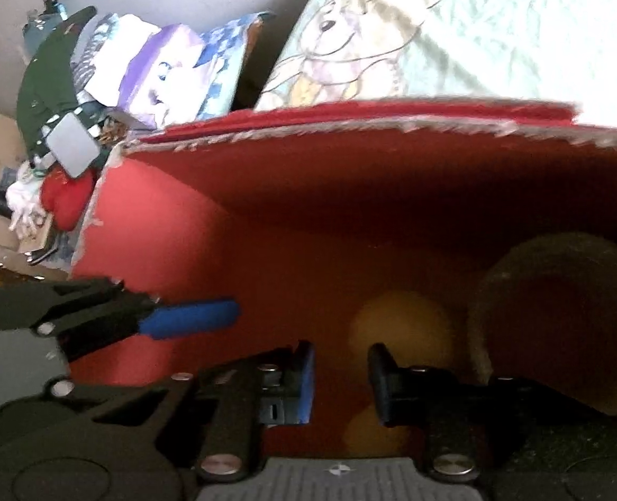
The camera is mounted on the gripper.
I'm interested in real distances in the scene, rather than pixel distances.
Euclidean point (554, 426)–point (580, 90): 212 mm
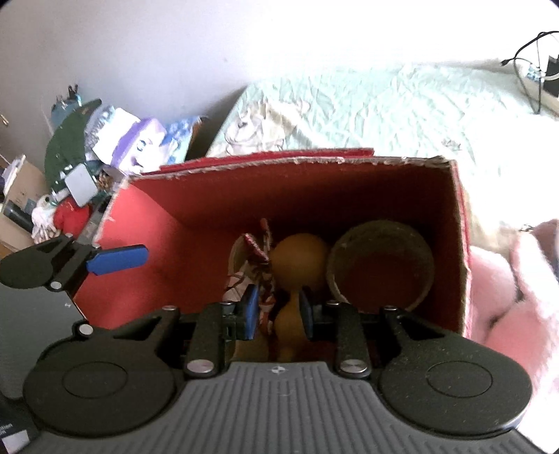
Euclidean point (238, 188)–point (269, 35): 363 mm
